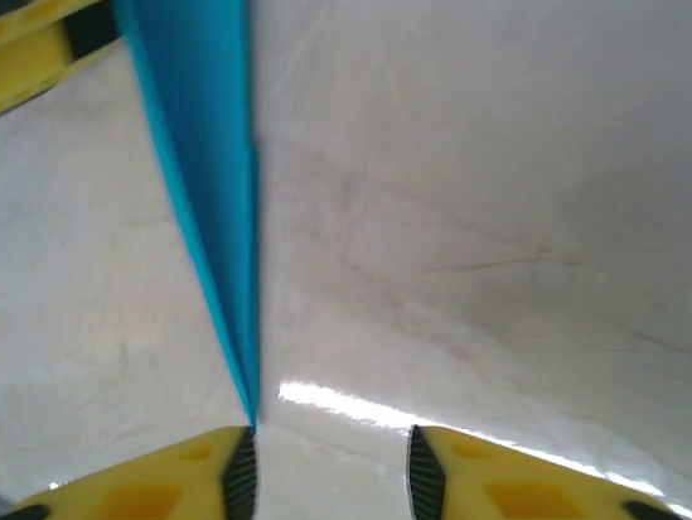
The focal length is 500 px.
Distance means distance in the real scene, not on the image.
straight-line distance the point at (x=691, y=312) to the point at (x=478, y=453): 2.8 in
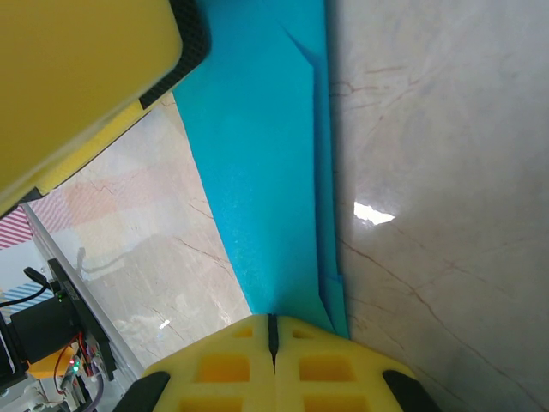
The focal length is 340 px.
straight-line distance the point at (x=269, y=313) to the point at (x=367, y=353): 1.3 in
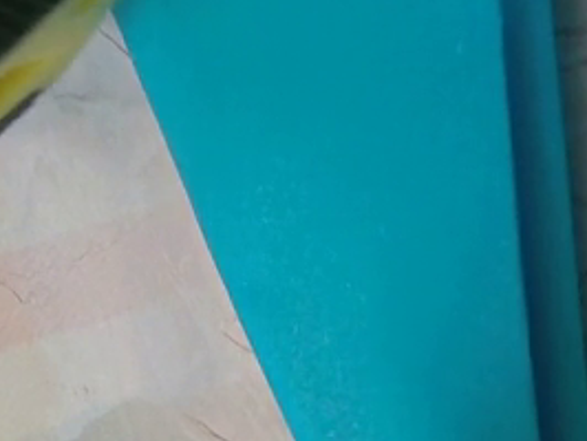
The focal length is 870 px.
straight-line distance the point at (x=78, y=342) to the point at (x=477, y=314): 4.2 in
